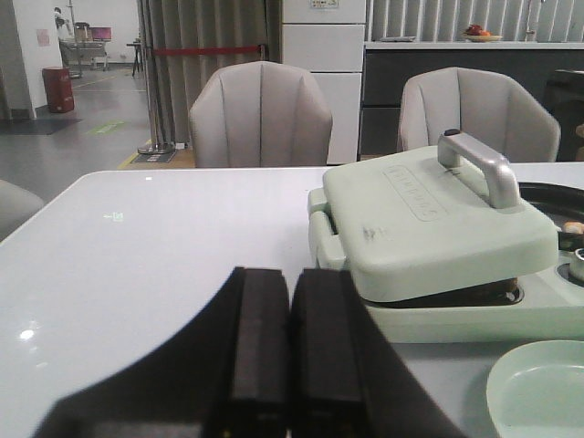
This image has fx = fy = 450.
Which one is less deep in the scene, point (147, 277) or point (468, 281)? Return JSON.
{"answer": "point (468, 281)"}
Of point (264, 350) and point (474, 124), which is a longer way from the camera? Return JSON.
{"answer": "point (474, 124)"}
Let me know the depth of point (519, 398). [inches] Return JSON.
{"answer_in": 13.4}
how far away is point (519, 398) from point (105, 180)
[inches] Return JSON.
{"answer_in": 30.0}
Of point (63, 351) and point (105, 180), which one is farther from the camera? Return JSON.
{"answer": "point (105, 180)"}
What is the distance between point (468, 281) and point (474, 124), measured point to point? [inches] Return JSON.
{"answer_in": 46.3}
